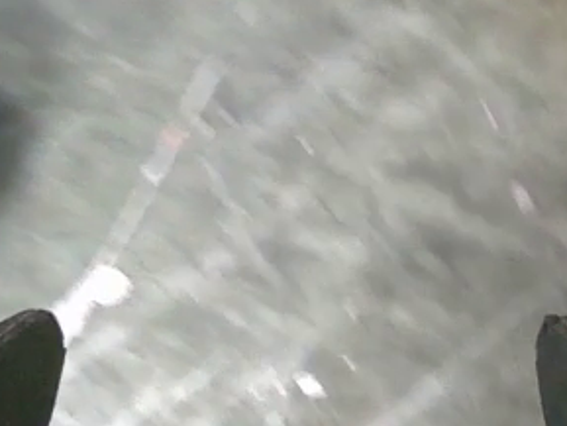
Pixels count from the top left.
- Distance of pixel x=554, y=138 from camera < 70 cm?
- Yes
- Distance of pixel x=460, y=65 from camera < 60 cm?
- Yes
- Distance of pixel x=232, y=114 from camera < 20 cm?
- No
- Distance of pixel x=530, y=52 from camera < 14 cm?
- No
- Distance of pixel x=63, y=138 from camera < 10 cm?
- No
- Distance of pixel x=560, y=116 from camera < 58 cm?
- Yes
